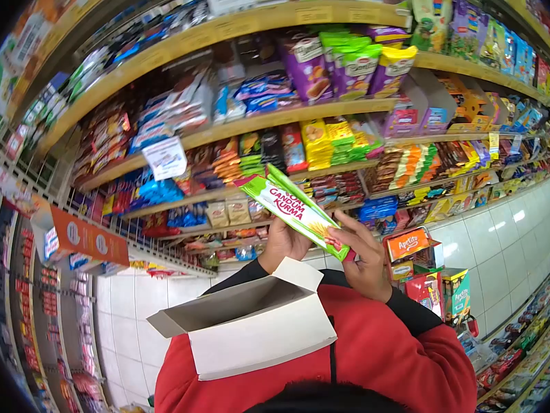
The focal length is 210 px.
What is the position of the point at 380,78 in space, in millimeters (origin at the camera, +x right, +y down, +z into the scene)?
(186, -229, 293)

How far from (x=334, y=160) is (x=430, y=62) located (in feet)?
1.119

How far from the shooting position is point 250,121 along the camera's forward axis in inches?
15.42

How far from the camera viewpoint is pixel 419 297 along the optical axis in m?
0.528

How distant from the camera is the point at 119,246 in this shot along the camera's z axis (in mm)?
543

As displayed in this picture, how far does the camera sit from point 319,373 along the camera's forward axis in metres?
0.168

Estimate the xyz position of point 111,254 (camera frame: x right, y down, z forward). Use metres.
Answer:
(-0.508, 0.149, 0.496)

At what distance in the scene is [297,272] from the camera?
0.681ft

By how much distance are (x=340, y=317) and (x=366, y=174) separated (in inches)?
22.05

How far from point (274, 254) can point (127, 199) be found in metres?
0.607

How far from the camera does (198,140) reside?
0.411m

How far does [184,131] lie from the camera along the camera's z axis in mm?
385

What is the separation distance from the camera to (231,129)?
1.324ft

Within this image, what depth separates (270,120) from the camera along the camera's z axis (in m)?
0.392

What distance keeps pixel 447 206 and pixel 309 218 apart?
4.121 feet

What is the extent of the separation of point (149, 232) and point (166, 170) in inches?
21.03

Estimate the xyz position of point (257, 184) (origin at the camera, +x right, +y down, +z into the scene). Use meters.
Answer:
(-0.027, -0.034, 0.325)
